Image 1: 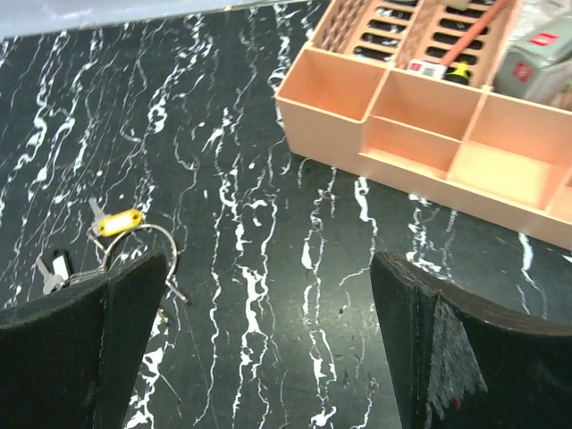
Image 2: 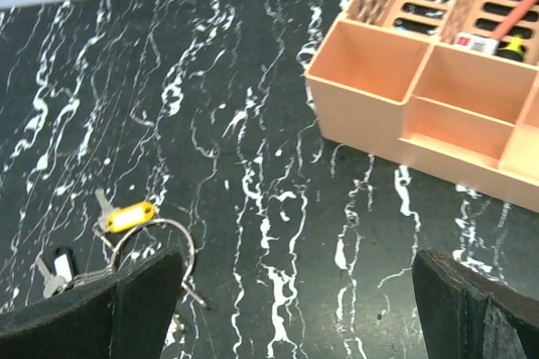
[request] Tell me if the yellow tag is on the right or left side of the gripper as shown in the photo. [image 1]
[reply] Left.
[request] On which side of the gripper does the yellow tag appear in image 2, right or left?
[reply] Left.
